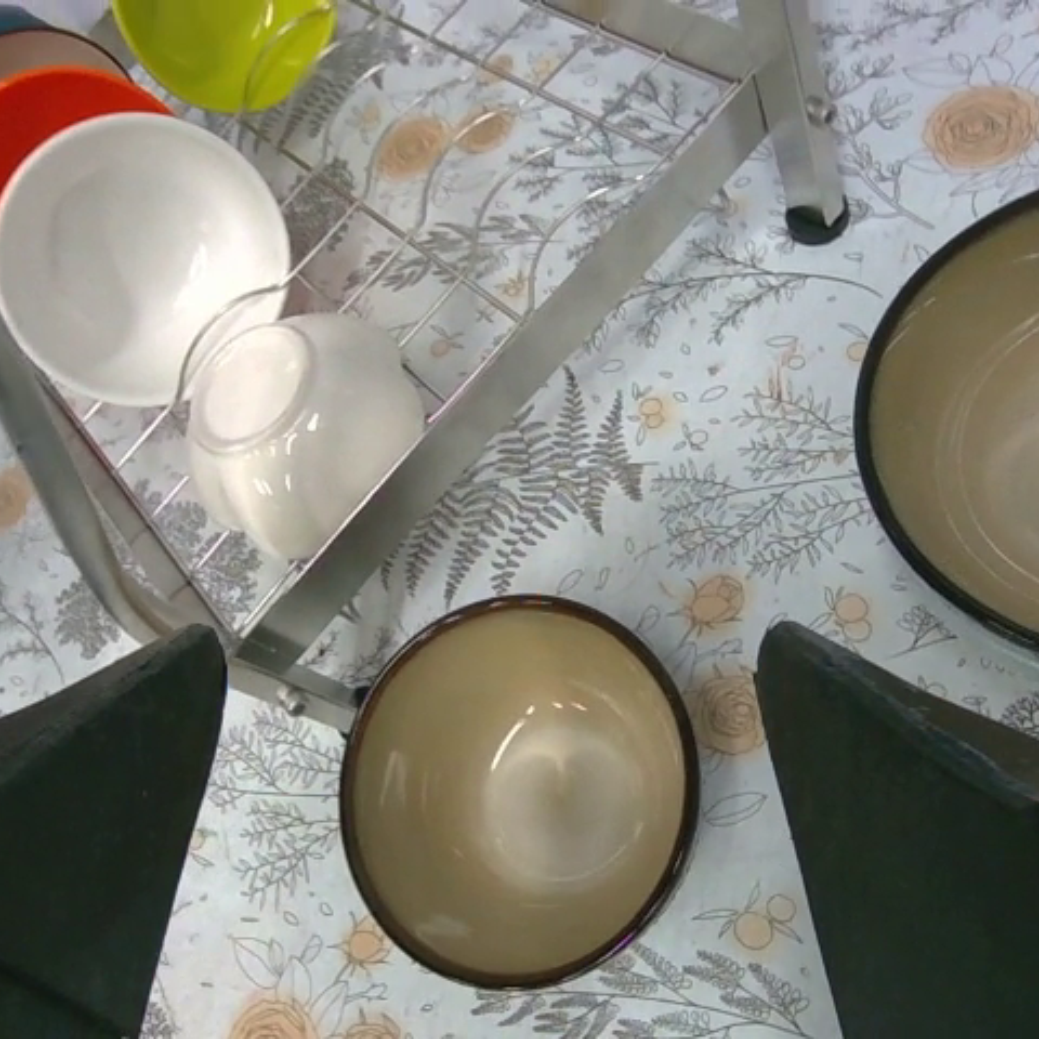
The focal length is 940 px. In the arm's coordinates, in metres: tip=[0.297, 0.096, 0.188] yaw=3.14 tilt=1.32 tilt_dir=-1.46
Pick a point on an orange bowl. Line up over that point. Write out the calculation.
Orange bowl: at (42, 98)
Where the gripper would land: (681, 770)
Gap right in the image: about -0.233 m
Gap up in the image: about 0.290 m
Image right, in the arm's axes = (cos(yaw), sin(yaw)) = (cos(3.14), sin(3.14)) = (-1.000, 0.002)
Image up, in the arm's axes = (-sin(yaw), cos(yaw)) = (-0.002, -1.000)
Move = gap right * image right + gap up * image up = -0.233 * (-1.000, 0.002) + 0.290 * (-0.002, -1.000) = (0.232, -0.290) m
Goal = tip + move = (0.297, 0.096) + (0.232, -0.290) = (0.529, -0.194) m
Distance to move = sqrt(0.232^2 + (-0.290)^2) = 0.371 m
Lined up before the move (within 0.02 m)? 0.371 >= 0.02, so no
